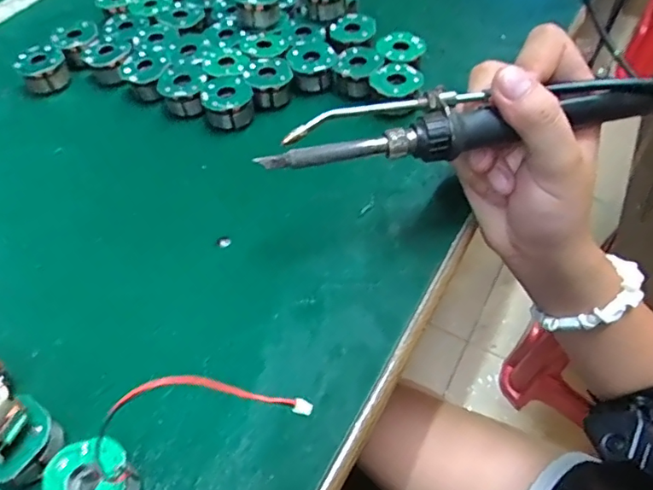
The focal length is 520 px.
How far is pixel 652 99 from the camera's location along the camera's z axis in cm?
23.1

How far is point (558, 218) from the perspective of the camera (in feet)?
0.762

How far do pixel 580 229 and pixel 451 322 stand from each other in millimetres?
859

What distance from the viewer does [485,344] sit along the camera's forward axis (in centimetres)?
106.4

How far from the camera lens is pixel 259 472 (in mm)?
211

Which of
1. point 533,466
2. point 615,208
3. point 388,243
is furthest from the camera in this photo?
point 615,208

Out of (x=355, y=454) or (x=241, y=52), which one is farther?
(x=241, y=52)

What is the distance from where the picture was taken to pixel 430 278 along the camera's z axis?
26.0 cm

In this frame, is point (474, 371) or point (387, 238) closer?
point (387, 238)

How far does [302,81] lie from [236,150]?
0.230ft

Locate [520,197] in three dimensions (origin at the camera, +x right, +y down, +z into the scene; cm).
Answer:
(9.0, -2.2, 23.8)

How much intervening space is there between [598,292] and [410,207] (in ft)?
0.359

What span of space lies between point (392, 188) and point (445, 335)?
2.820ft

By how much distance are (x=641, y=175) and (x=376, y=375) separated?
521 mm

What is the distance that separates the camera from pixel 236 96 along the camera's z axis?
1.063 feet

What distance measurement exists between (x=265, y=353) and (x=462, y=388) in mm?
989

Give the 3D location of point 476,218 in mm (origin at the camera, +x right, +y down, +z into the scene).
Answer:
(81, -14, 278)

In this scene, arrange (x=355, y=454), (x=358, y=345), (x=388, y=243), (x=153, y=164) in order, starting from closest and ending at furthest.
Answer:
1. (x=355, y=454)
2. (x=358, y=345)
3. (x=388, y=243)
4. (x=153, y=164)

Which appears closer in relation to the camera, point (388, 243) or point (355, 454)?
point (355, 454)

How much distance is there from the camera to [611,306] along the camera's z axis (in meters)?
0.275

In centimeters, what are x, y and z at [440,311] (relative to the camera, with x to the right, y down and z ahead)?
(23.8, 13.8, 107.9)

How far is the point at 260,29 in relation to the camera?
1.190 ft

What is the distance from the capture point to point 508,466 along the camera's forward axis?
0.420m
